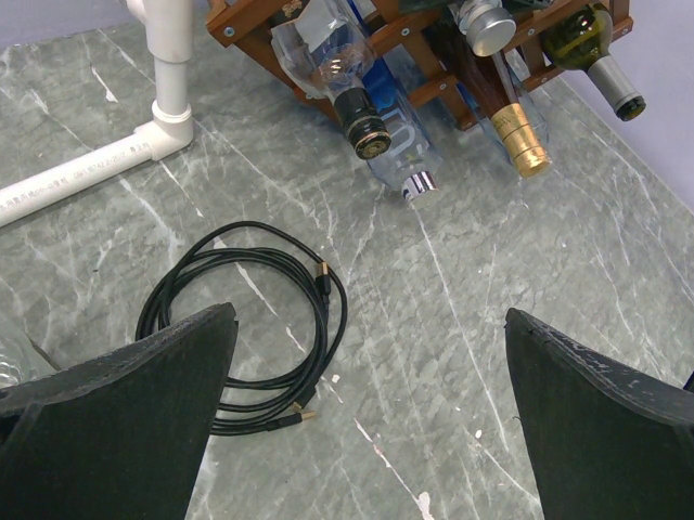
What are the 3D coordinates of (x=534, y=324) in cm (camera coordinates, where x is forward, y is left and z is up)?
(12.0, -5.0, -1.7)

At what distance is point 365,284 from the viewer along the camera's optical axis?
0.464 metres

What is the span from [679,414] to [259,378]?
14.28 inches

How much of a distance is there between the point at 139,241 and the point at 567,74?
66.7 cm

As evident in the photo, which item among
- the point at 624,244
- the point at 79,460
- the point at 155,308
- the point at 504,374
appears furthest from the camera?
the point at 624,244

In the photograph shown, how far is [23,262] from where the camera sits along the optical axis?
1.298 feet

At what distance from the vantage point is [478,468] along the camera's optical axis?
40.6 cm

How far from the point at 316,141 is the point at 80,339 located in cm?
30.0

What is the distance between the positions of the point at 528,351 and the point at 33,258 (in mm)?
410

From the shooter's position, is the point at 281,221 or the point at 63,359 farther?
the point at 281,221

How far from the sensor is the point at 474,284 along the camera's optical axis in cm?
49.6

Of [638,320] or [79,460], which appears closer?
[79,460]

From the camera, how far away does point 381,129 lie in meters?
0.343

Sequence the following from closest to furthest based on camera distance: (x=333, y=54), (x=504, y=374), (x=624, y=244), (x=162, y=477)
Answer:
(x=162, y=477), (x=333, y=54), (x=504, y=374), (x=624, y=244)

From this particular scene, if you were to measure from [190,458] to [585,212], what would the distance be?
60.0cm

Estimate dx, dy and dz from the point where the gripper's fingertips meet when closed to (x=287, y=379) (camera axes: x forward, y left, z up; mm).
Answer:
(248, 56, -82)

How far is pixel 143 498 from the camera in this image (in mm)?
99

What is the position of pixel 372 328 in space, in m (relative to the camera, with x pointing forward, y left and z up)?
(0.443, -0.025, -0.065)

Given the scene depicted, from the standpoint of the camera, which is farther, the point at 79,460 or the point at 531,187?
the point at 531,187

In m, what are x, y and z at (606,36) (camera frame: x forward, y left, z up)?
(0.477, -0.278, 0.240)

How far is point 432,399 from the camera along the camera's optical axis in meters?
0.426

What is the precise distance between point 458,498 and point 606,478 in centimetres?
35.9

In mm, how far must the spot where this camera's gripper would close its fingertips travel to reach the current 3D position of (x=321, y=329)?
273

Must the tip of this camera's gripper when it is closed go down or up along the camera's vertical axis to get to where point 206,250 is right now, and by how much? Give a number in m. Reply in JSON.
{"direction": "up", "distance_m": 0.027}

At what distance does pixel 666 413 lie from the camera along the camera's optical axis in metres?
0.065

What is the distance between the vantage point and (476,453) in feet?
1.355

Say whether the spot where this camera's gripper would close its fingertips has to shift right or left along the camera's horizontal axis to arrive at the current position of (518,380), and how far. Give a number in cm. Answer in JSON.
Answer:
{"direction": "right", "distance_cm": 4.2}
